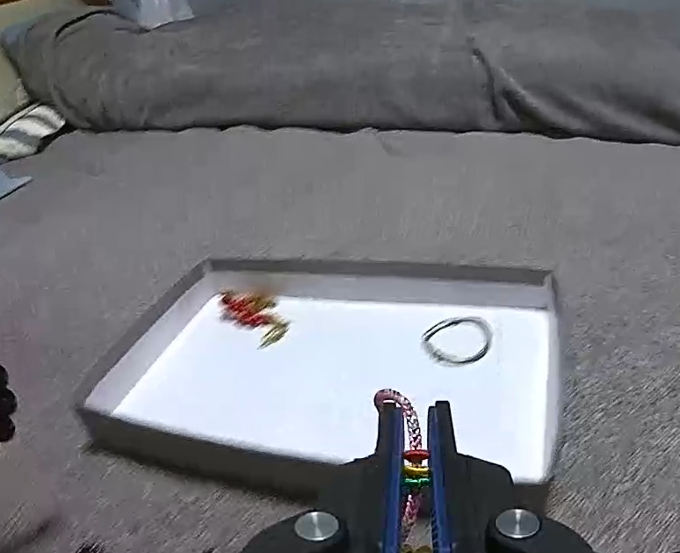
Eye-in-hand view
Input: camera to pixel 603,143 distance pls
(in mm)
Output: ~677 millimeters
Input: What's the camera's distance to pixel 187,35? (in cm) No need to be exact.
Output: ~126 centimeters
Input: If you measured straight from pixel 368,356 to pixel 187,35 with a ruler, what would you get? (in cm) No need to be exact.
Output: ~119 centimeters
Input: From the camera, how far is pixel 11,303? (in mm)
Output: ~513 millimeters
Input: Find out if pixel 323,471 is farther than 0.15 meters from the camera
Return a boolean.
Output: True
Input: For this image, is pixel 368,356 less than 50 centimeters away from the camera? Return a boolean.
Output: True
